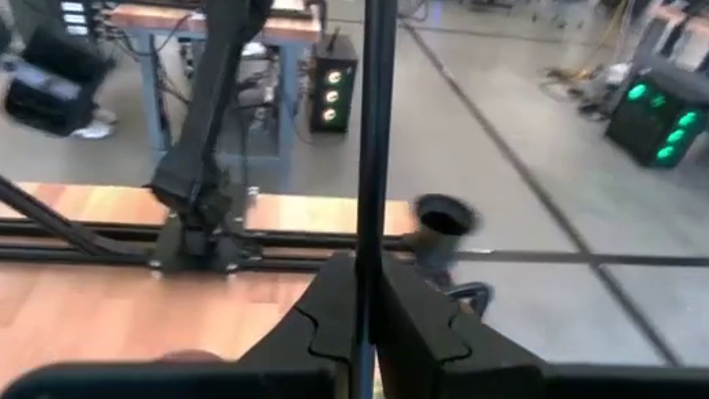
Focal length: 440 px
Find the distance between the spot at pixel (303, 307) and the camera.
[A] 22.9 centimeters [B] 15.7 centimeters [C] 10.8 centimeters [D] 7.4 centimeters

D

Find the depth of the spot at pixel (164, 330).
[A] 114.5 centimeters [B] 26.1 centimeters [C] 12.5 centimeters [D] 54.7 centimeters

D

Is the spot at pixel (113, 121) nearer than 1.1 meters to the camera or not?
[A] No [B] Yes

A

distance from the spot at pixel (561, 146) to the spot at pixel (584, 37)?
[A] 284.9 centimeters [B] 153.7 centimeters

A

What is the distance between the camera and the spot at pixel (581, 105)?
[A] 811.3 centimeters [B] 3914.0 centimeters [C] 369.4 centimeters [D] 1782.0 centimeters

C

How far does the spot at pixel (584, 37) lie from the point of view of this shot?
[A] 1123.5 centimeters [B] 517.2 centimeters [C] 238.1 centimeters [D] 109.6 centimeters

B

